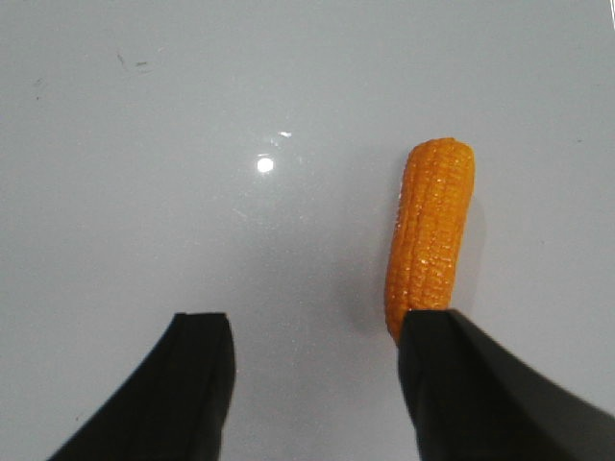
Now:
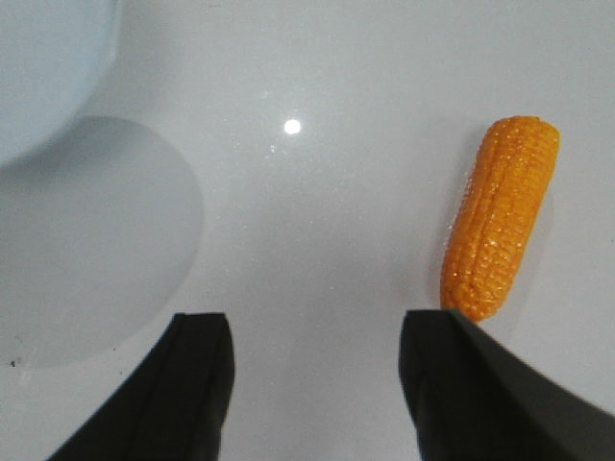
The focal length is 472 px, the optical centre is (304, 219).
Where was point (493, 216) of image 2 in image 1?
[420, 236]
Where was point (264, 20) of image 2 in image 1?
[192, 76]
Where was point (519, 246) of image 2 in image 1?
[449, 261]
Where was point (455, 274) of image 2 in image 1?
[393, 296]
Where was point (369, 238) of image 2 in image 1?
[313, 272]
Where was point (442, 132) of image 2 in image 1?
[370, 161]
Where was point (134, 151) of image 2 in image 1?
[74, 217]
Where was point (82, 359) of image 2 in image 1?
[39, 435]
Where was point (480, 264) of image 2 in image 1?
[415, 283]
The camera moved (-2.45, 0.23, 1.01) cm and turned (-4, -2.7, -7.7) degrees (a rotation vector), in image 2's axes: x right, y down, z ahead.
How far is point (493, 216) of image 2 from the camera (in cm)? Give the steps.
Match in image 1: (420, 236)
Lens distortion: small
Corrected for the turn = (420, 236) rotated by (4, 2.7, 7.7) degrees = (443, 220)
Shift in x = 443 - 493 = -50 px
Pixels from centre = 443 - 304 = 139 px
Depth = (focal length · move right - pixels from centre · move ahead) / shift = (472 · (-2.45) - 139 · 1.01) / (-50) = (-1156.4 - 140.39) / (-50) = -1296.79 / (-50) = 25.9 cm
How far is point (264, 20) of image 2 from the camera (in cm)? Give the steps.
Match in image 1: (192, 76)
Lens distortion: small
Corrected for the turn = (192, 76) rotated by (4, 2.7, 7.7) degrees = (235, 28)
Shift in x = 235 - 264 = -29 px
Pixels from centre = 235 - 304 = -69 px
Depth = (focal length · move right - pixels from centre · move ahead) / shift = (472 · (-2.45) - (-69) · 1.01) / (-29) = (-1156.4 - (-69.69)) / (-29) = -1086.71 / (-29) = 37.5 cm
